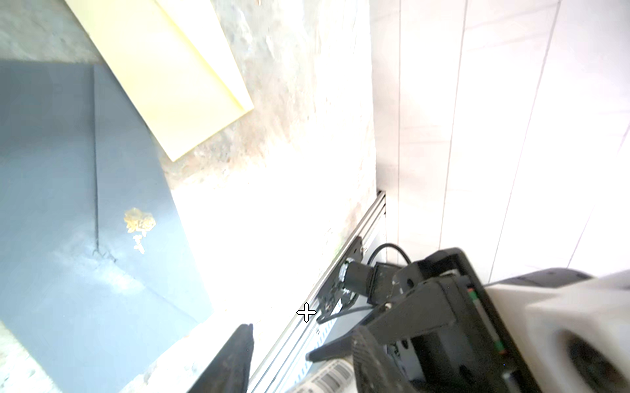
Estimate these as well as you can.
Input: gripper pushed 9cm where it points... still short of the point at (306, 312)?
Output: Yes.
